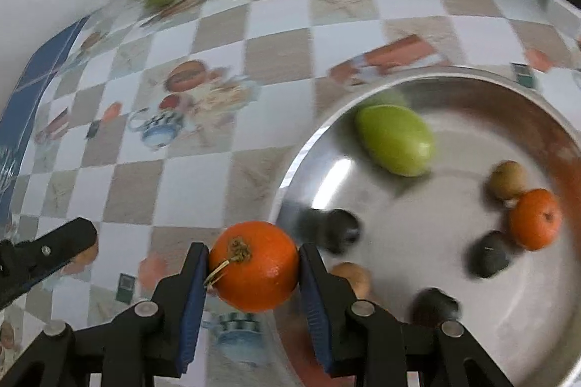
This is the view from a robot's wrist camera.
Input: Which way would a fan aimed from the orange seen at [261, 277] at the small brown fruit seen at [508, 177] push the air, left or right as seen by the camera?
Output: Right
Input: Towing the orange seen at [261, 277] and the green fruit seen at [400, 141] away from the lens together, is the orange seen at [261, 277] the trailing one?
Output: Yes
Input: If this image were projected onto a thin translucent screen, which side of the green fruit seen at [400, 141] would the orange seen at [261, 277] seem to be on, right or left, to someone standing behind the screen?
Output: Right
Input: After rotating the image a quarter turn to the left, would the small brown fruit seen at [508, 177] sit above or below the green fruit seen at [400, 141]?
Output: Above
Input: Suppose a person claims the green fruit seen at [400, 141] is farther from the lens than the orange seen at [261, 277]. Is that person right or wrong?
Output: Right
